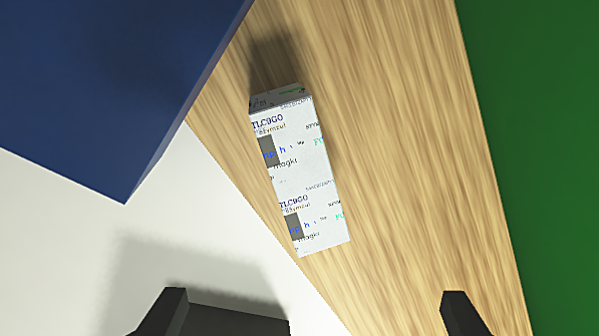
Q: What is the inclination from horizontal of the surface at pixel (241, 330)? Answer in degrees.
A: 90 degrees.
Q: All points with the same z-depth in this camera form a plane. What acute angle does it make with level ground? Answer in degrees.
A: 21 degrees.
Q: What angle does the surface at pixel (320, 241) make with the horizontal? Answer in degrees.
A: 0 degrees.
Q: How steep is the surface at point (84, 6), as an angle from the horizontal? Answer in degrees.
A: 0 degrees.
